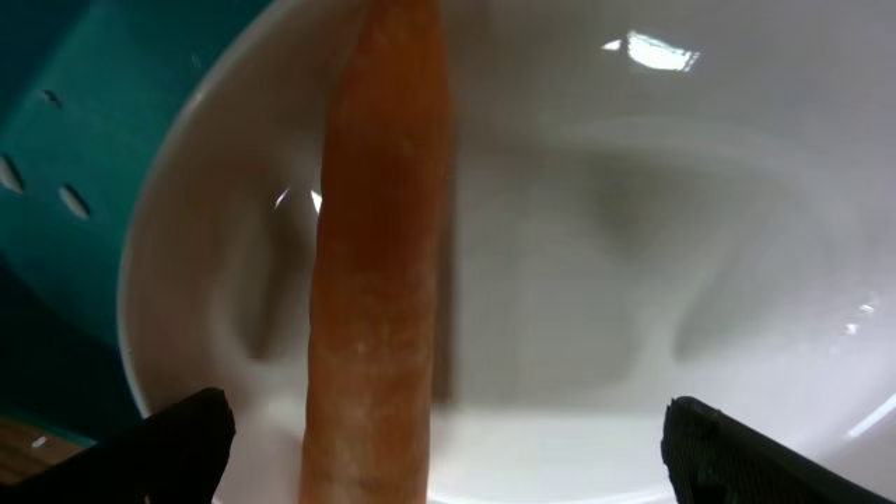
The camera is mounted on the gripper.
In your own frame, how far and which ways do you need to move to touch the white bowl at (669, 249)? No need to be exact. Answer in a sentence. -> Expressed in the hand's own frame, the displacement to the white bowl is 5cm to the right, 3cm up and 1cm forward.
